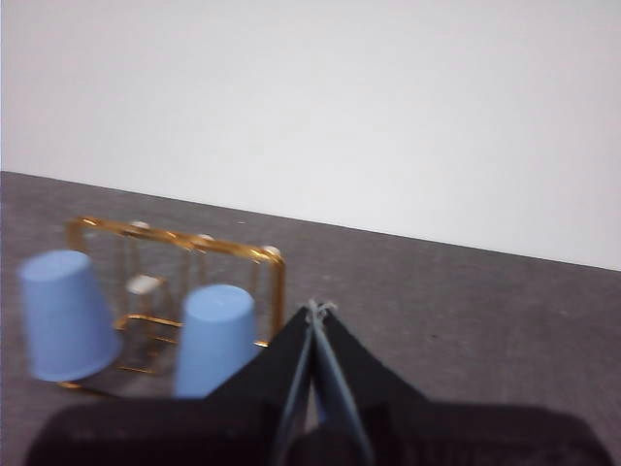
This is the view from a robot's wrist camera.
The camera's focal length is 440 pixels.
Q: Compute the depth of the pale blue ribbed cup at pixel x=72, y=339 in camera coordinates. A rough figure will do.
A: About 41 cm
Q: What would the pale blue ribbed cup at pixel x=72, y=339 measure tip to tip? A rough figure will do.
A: About 12 cm
